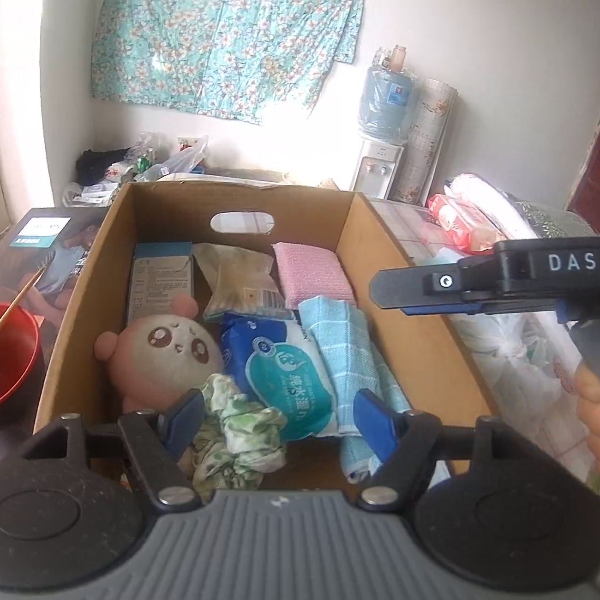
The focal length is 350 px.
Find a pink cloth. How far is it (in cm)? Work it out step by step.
Location: (309, 272)
Edges: (278, 276), (343, 272)
Size in pixels = √((343 - 278)² + (276 - 272)²) = 65 px
True size ≈ 8.2 cm
Depth = focal length · true size / size in pixels = 350 · 8.2 / 65 = 44.2 cm
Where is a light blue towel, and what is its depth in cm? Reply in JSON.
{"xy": [349, 346], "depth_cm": 31.5}
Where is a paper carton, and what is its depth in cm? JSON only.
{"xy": [159, 286], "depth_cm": 35.5}
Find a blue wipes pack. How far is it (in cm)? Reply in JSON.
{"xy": [285, 375], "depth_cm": 28.8}
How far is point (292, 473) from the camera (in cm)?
26.1
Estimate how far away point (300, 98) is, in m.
1.63
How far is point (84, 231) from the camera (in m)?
0.55
